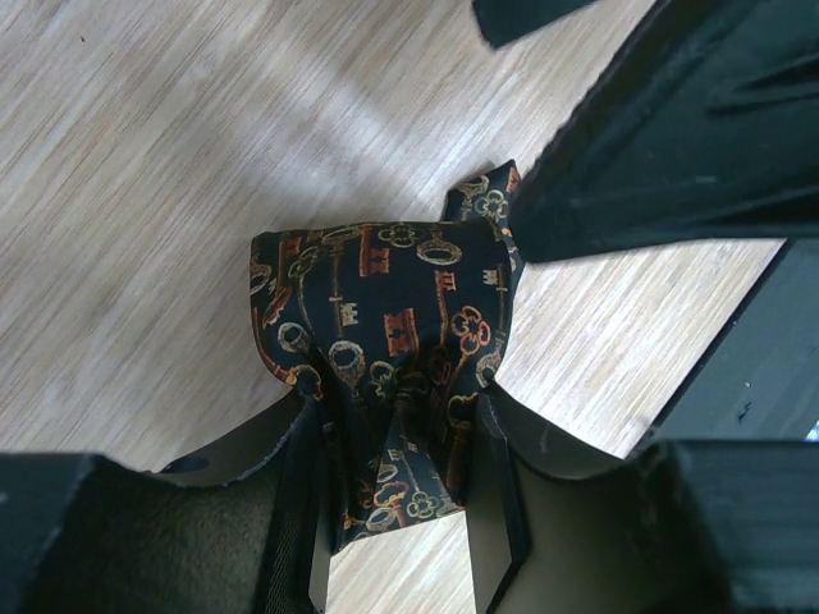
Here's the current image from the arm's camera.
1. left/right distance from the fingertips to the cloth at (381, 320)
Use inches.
Left: 0.1 inches
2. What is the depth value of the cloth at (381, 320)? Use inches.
4.3 inches
